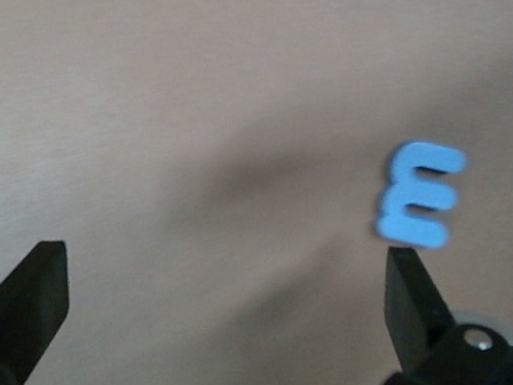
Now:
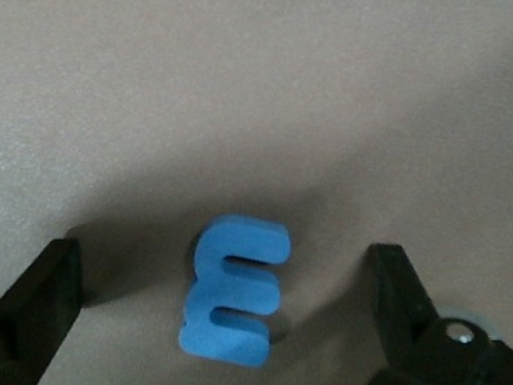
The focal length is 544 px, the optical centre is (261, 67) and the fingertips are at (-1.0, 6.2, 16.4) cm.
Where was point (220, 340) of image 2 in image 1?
[409, 228]
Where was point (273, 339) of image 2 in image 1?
[451, 227]
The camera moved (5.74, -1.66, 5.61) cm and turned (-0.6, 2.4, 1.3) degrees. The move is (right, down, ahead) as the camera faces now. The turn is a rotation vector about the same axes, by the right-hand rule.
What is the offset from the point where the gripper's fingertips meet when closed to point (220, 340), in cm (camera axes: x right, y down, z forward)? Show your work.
Same point in image 1: (409, 228)
Lens distortion: small
Corrected for the turn = (409, 228) rotated by (0.6, -2.4, -1.3) degrees = (388, 217)
Parallax in x = 388 − 220 = 168 px
Pixels from centre = 388 − 261 = 127 px
Depth = (focal length × move right − pixels from centre × move ahead) / parallax = (544 × 5.74 − 127 × 5.61) / 168 = (3122.56 − 712.47) / 168 = 2410.09 / 168 = 14.3 cm
Right of the camera = (x − centre x) × depth / focal length = (220 − 261) × 14.3 / 544 = -1.1 cm
Down from the camera = (y − centre y) × depth / focal length = (340 − 67) × 14.3 / 544 = 7.2 cm
From the fingertips = (right, down, depth) − fingertips = (-1.1, 7.2, 14.3) − (-1.0, 6.2, 16.4) = (-0.1, 1.0, -2.1) cm
Between the fingers? yes
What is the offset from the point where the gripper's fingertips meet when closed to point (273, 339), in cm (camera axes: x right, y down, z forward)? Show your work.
Same point in image 1: (451, 227)
Lens distortion: small
Corrected for the turn = (451, 227) rotated by (0.6, -2.4, -1.3) degrees = (429, 215)
Parallax in x = 429 − 273 = 156 px
Pixels from centre = 429 − 261 = 168 px
Depth = (focal length × move right − pixels from centre × move ahead) / parallax = (544 × 5.74 − 168 × 5.61) / 156 = (3122.56 − 942.48) / 156 = 2180.08 / 156 = 14.0 cm
Right of the camera = (x − centre x) × depth / focal length = (273 − 261) × 14.0 / 544 = 0.3 cm
Down from the camera = (y − centre y) × depth / focal length = (339 − 67) × 14.0 / 544 = 7.0 cm
From the fingertips = (right, down, depth) − fingertips = (0.3, 7.0, 14.0) − (-1.0, 6.2, 16.4) = (1.3, 0.8, -2.4) cm
Between the fingers? yes
